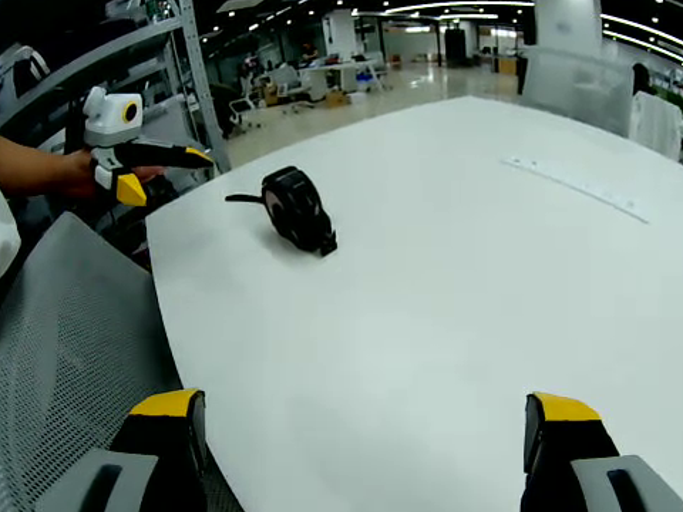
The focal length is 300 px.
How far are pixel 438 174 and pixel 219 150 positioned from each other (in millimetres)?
1006

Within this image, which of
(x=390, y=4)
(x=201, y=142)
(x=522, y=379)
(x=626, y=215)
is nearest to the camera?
(x=522, y=379)

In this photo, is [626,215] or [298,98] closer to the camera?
[626,215]

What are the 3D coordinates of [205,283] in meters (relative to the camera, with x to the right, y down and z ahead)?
(-0.161, 0.033, 0.330)

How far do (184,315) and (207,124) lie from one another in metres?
1.01

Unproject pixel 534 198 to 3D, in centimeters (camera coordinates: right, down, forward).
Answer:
(25.4, -7.5, 33.6)

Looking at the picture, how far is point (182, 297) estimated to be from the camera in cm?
33.2

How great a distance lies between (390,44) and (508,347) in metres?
6.50

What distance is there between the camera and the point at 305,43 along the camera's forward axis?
5.13 m

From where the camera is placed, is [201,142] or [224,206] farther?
[201,142]

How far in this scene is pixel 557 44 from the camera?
251.8 centimetres

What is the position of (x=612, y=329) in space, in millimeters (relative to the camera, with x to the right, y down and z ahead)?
(233, 68, 177)

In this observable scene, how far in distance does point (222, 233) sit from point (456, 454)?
40.1 centimetres

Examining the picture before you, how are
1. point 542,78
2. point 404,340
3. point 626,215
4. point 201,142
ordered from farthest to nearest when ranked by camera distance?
point 201,142 > point 542,78 > point 626,215 > point 404,340

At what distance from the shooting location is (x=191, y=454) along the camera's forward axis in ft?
0.21

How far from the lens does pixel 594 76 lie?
62.6 cm

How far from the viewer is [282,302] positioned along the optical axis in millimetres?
281

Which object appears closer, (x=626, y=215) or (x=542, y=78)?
(x=626, y=215)

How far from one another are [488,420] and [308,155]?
612mm

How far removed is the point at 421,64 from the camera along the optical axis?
16.415 ft

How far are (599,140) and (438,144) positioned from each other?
1.352ft

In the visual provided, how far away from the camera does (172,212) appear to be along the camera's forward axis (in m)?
0.55

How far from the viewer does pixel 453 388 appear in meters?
0.19
